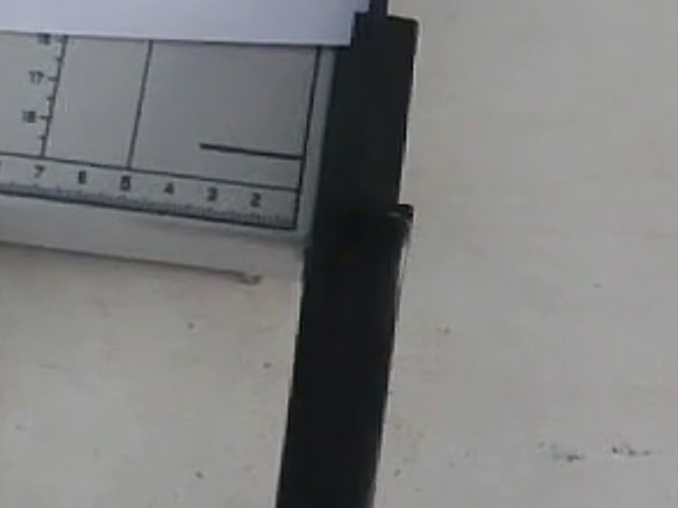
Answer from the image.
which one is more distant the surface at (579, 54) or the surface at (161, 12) the surface at (579, 54)
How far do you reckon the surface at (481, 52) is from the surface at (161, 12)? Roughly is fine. 9 centimeters
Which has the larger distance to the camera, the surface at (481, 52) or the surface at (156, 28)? the surface at (481, 52)
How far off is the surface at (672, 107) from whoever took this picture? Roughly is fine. 32 centimeters
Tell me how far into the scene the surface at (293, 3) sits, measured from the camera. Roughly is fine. 28 centimeters
